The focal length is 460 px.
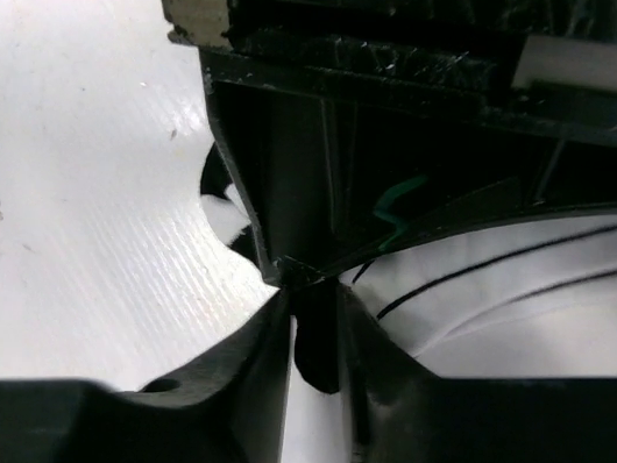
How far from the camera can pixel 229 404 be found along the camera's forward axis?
69mm

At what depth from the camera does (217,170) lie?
0.16 m

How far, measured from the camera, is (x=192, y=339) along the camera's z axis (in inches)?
6.67

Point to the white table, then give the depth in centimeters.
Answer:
[65,199], 18.4 centimeters

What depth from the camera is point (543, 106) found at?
0.06m

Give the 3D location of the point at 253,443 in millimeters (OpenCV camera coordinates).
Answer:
(-11, 41, 86)

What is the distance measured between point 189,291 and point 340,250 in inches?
2.88

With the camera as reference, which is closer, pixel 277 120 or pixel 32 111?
pixel 277 120

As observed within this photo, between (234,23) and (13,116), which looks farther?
(13,116)

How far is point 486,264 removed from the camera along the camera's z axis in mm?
144

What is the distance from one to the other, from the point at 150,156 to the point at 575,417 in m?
0.17

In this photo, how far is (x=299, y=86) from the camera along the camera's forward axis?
7.3cm

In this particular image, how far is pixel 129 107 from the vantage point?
0.583 feet

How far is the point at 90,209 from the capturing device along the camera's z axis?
0.18 metres

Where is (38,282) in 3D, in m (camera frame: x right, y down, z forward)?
(-0.108, 0.020, 0.187)

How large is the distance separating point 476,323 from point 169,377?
101mm

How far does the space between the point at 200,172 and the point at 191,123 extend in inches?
0.73

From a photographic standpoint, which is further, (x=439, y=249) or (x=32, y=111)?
(x=32, y=111)
